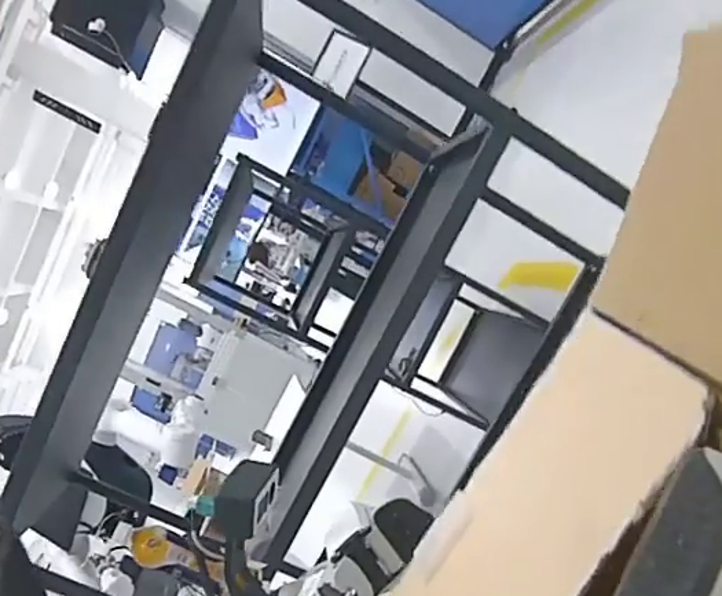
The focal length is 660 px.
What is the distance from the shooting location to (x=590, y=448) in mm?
272

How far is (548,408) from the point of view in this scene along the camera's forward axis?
323 mm

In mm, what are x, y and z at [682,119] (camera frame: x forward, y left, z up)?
(296, -135, 75)

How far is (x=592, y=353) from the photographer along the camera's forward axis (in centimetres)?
30.7

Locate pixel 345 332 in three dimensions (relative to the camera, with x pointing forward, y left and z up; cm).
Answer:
(104.3, 3.1, -5.9)

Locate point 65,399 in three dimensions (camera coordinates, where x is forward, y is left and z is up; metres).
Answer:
(0.756, 0.345, -0.119)

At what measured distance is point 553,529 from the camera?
0.269m

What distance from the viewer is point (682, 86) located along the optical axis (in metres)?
0.305

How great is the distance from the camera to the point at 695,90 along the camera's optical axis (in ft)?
0.963

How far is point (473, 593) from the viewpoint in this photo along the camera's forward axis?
306 millimetres

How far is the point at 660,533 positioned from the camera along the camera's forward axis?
3.63 inches

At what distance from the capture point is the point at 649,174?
1.010 feet
